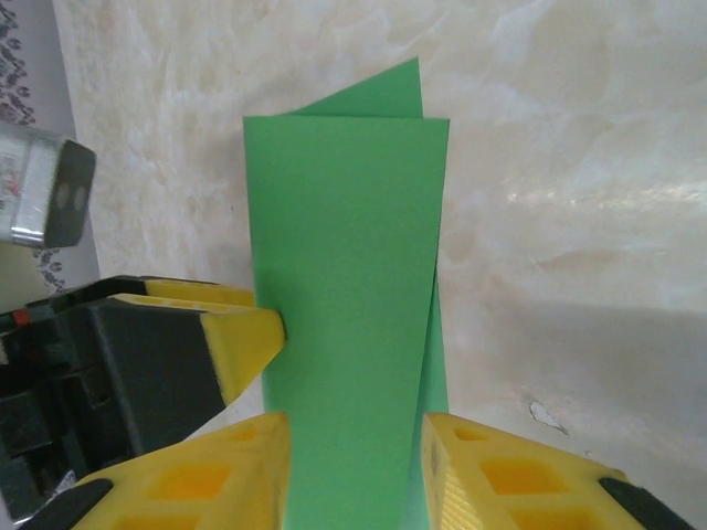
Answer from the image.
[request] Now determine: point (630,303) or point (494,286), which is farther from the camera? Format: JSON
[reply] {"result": "point (494,286)"}
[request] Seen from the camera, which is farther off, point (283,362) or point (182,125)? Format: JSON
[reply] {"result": "point (182,125)"}
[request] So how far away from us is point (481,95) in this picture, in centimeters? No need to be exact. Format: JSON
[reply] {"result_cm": 12}
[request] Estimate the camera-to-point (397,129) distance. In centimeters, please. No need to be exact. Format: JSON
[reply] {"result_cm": 15}
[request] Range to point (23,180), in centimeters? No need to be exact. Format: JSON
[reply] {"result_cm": 15}
